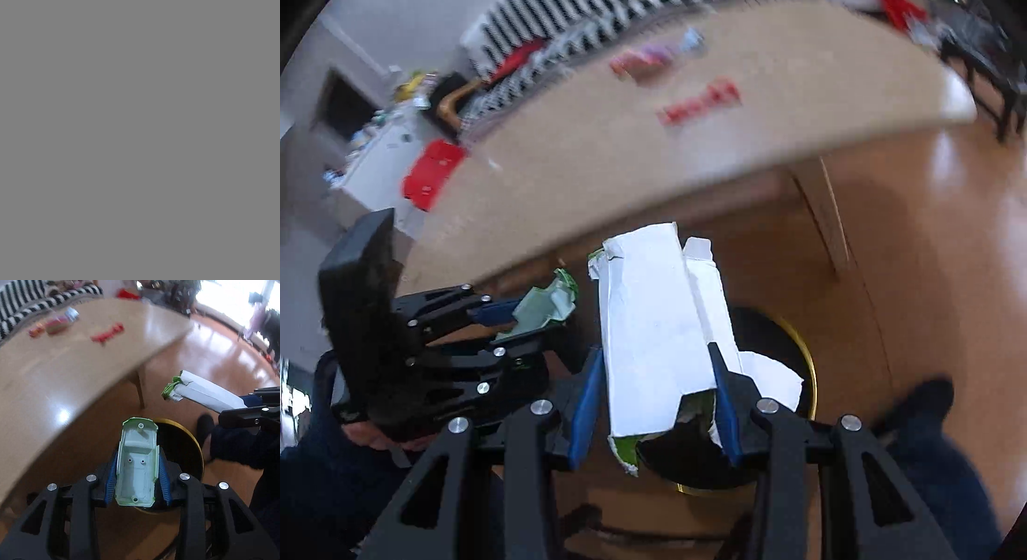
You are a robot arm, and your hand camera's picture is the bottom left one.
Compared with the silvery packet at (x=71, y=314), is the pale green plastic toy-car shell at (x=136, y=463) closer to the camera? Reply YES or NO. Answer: YES
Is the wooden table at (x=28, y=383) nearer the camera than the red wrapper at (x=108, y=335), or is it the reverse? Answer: the wooden table
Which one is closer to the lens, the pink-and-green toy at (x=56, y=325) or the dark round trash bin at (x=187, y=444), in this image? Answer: the pink-and-green toy
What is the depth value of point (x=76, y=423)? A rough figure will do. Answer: approx. 5 in
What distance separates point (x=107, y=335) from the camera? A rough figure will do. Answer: approx. 9 in
